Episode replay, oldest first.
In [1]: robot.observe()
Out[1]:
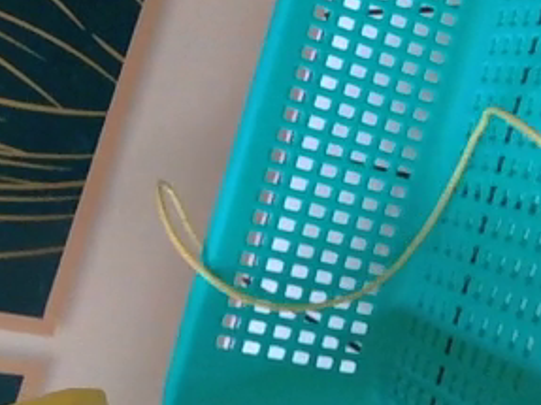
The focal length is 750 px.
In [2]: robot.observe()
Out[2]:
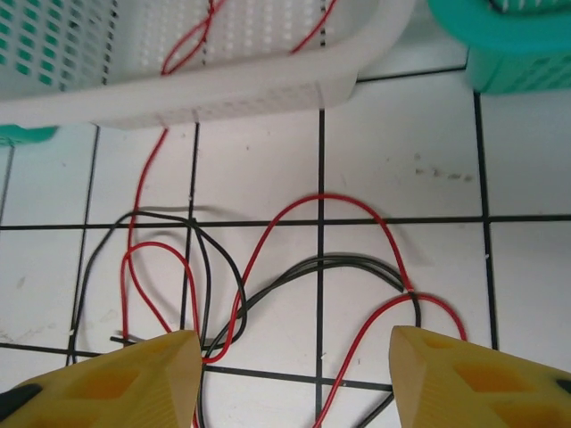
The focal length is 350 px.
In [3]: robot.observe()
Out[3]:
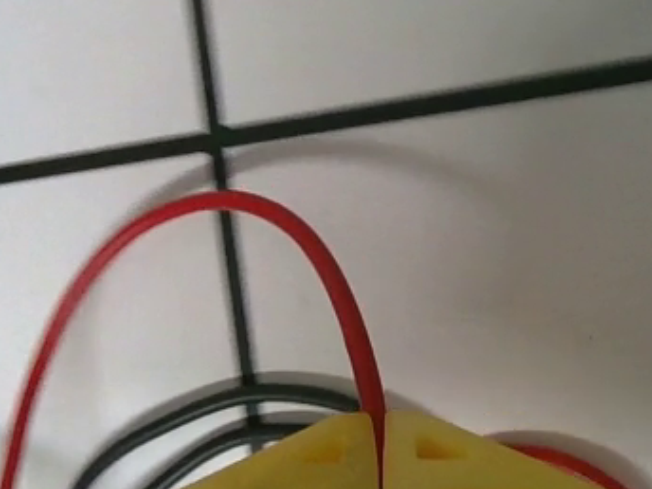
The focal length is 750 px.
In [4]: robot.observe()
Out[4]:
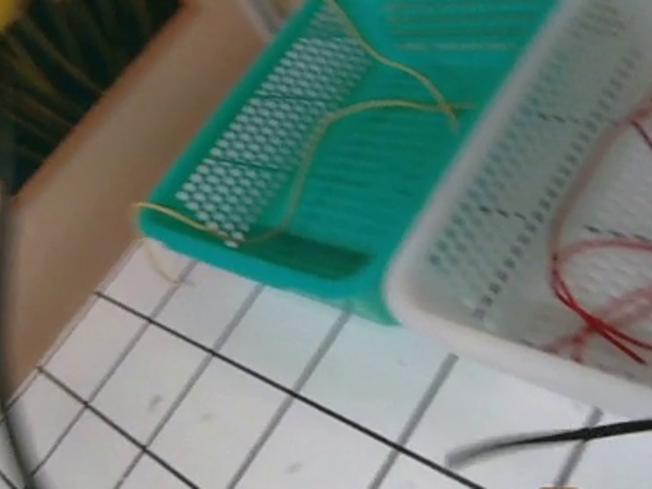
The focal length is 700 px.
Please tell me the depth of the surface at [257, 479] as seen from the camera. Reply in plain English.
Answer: About 19.6 in from the camera.
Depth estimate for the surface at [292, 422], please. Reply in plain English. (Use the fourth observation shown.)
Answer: Maybe 20.4 in.
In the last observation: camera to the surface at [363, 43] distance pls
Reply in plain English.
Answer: I'd say 27.2 in.
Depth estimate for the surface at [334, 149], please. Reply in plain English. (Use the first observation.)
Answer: About 14.9 in from the camera.
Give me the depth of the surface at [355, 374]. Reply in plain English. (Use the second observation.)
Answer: It's roughly 8.4 in from the lens.
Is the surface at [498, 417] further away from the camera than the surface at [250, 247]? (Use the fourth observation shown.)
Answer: No
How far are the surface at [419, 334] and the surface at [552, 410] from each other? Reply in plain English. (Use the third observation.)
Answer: Just about 0.9 in.
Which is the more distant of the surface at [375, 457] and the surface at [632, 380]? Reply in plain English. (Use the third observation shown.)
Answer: I think the surface at [632, 380].
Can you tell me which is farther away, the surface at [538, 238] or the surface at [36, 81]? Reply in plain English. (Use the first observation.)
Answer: The surface at [36, 81].
